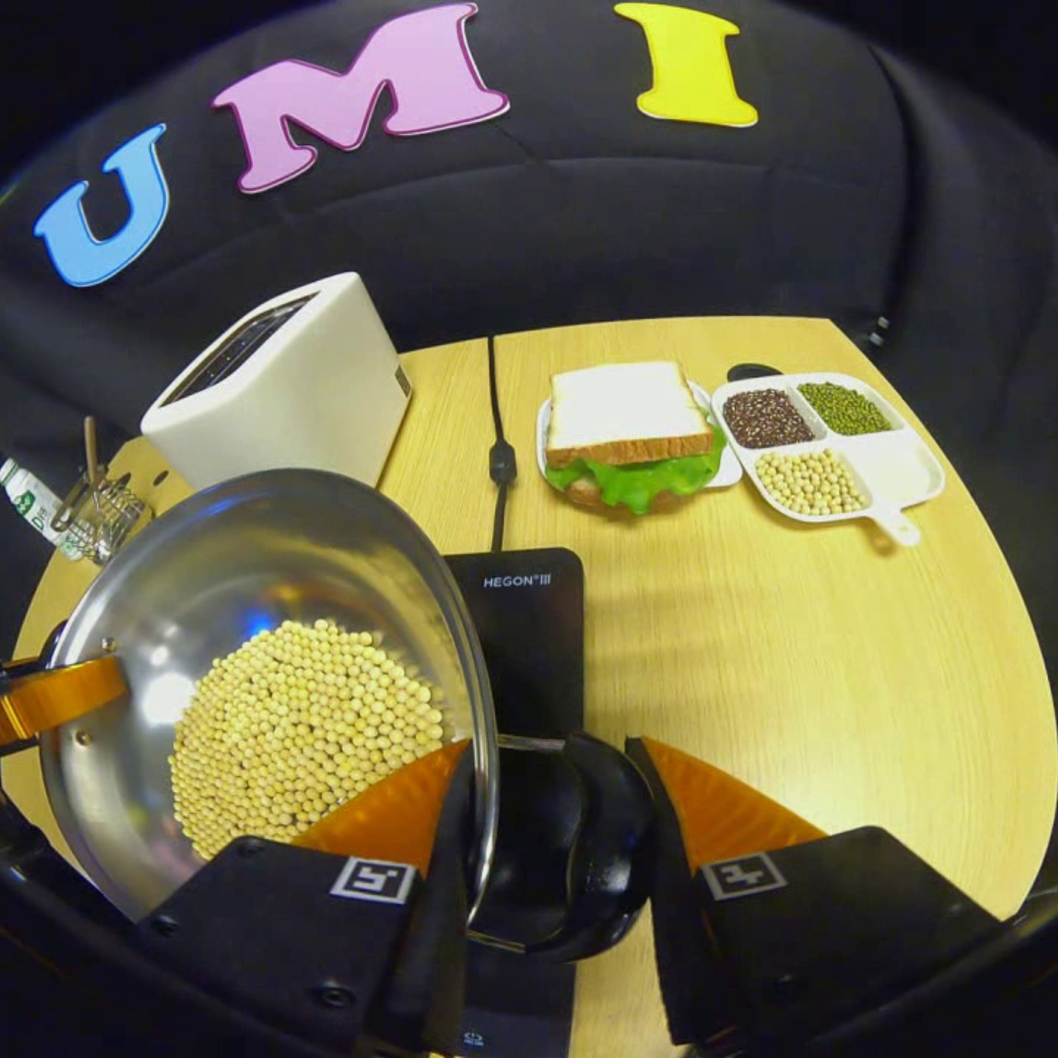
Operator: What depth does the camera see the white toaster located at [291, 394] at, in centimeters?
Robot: 25.1
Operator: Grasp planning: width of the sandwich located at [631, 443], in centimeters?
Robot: 10.9
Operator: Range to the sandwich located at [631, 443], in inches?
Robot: 10.5
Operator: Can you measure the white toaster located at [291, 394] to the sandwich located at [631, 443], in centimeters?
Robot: 21.2
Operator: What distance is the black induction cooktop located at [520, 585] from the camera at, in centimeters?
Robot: 22.1
